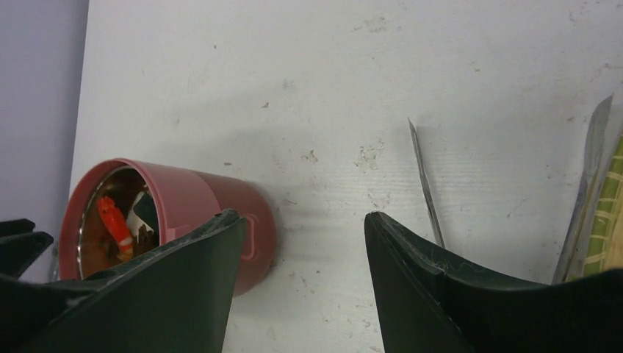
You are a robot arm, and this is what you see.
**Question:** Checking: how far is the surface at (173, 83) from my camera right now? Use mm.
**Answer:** 495 millimeters

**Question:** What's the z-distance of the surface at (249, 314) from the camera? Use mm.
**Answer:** 382 millimeters

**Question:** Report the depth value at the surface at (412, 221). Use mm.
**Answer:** 307 millimeters

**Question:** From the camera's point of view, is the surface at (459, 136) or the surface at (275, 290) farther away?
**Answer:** The surface at (275, 290)

